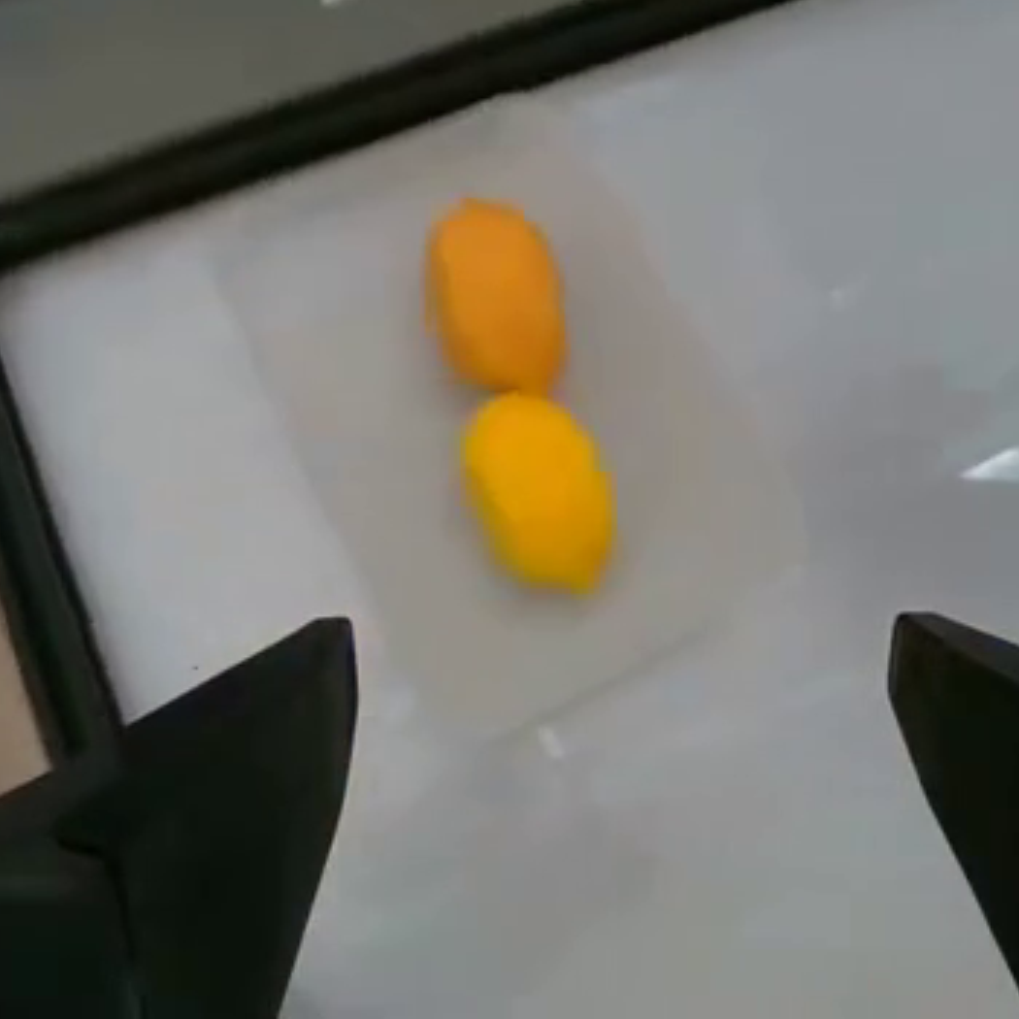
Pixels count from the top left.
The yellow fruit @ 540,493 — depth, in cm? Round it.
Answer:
Close to 30 cm.
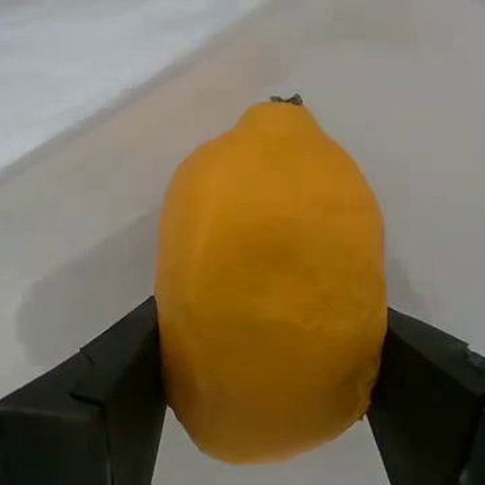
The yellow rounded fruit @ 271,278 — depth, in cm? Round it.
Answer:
Close to 7 cm.
